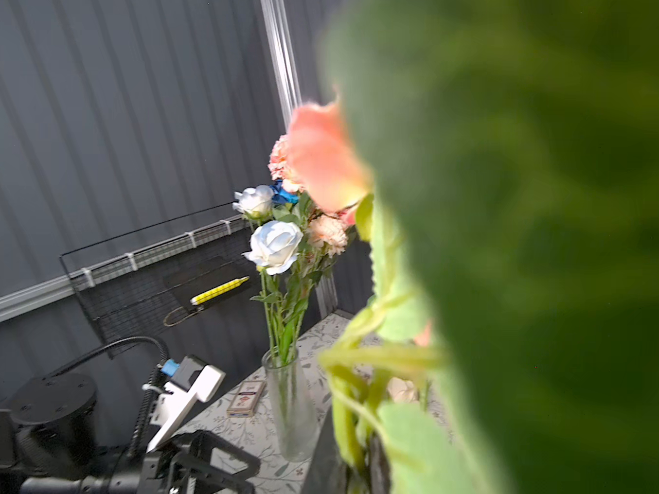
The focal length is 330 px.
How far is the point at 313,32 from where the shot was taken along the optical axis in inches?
32.18

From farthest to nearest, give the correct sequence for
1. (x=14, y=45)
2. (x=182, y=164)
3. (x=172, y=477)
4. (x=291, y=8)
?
(x=291, y=8)
(x=182, y=164)
(x=14, y=45)
(x=172, y=477)

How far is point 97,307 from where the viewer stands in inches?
27.16

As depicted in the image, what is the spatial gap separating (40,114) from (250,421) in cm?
68.0

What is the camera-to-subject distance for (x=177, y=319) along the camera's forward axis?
68.3cm

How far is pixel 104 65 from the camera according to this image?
65.7cm

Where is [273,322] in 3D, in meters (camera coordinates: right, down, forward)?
(-0.102, 0.130, 0.630)

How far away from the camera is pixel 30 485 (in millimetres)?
327

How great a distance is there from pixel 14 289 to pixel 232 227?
0.39 meters

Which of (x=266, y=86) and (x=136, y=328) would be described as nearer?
(x=136, y=328)

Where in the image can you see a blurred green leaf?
(618, 255)

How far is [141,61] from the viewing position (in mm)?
694

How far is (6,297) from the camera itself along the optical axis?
612mm

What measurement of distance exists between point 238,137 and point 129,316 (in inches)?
17.75

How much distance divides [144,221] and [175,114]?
231mm

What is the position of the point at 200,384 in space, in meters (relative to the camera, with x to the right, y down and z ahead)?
(-0.139, 0.141, 0.381)

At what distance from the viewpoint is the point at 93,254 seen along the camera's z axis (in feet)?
2.25

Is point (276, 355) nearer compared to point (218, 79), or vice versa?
point (276, 355)
